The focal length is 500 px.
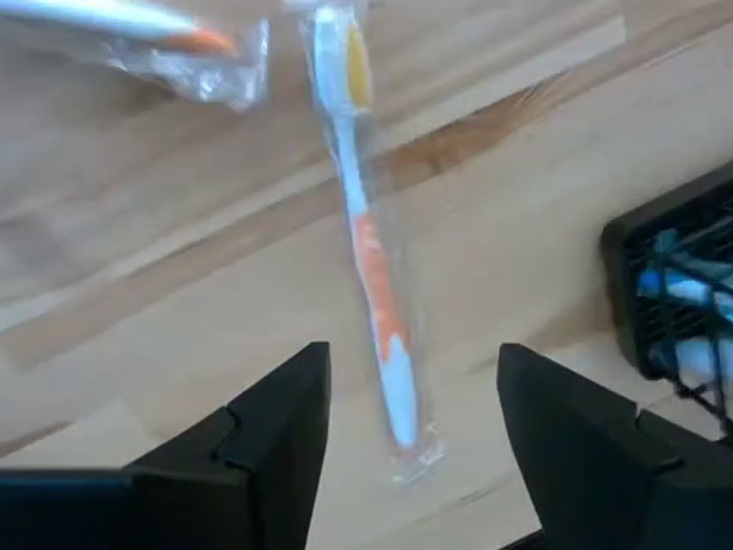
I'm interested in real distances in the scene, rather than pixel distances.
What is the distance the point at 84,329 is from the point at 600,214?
203mm

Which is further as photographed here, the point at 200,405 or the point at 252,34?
the point at 200,405

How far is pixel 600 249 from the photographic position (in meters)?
0.21

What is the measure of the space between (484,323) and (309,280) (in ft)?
0.26

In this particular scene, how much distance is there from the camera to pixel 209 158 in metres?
0.16

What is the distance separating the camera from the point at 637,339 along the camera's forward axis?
215 mm

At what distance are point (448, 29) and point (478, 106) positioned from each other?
27 millimetres

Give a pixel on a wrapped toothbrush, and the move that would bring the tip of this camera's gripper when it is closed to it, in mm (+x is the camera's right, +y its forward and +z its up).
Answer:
[368,260], offset (-10, 77, 25)

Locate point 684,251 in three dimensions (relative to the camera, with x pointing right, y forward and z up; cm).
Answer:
(12.2, 18.7, 0.9)

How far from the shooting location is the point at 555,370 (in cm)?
8.6

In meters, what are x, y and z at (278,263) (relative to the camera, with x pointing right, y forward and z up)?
(-0.032, 0.181, 0.004)

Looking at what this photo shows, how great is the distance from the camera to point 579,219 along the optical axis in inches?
7.88

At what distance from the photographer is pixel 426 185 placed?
181 mm

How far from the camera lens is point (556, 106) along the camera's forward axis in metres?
0.18

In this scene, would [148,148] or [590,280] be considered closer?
[148,148]

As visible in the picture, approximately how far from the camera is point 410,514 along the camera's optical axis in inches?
9.73

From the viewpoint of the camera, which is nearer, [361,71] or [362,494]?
[361,71]

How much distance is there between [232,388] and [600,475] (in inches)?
6.23
